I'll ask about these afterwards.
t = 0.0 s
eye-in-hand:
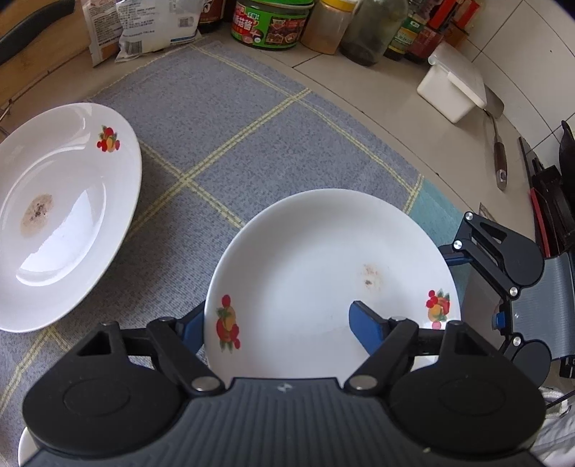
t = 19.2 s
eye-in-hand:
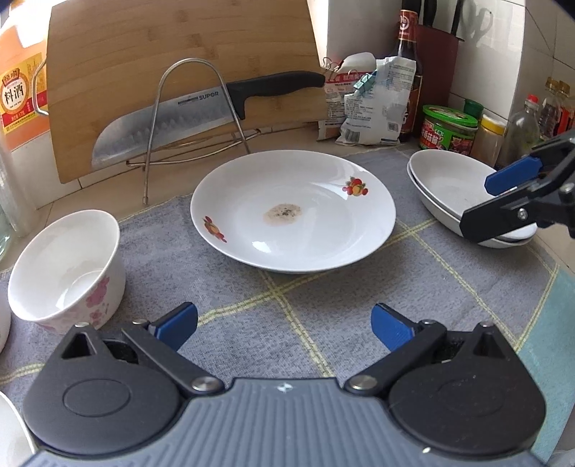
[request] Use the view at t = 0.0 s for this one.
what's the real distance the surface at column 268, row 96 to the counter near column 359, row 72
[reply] 175 millimetres
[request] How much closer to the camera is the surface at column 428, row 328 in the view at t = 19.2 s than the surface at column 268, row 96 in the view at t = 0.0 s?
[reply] 157 millimetres
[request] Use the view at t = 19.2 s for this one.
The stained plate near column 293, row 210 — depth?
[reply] 257 millimetres
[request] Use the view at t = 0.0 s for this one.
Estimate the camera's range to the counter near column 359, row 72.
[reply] 318 millimetres
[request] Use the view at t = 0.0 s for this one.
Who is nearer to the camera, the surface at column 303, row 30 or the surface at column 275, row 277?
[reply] The surface at column 275, row 277
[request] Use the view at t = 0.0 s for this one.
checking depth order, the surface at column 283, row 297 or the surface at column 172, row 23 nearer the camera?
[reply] The surface at column 283, row 297
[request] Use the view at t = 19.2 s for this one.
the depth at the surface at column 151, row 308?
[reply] 179 millimetres
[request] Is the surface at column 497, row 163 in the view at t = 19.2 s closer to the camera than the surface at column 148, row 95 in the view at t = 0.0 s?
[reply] No
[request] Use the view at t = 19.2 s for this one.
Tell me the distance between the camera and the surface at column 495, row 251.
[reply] 226 millimetres
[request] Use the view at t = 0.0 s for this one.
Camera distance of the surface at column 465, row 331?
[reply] 80 millimetres
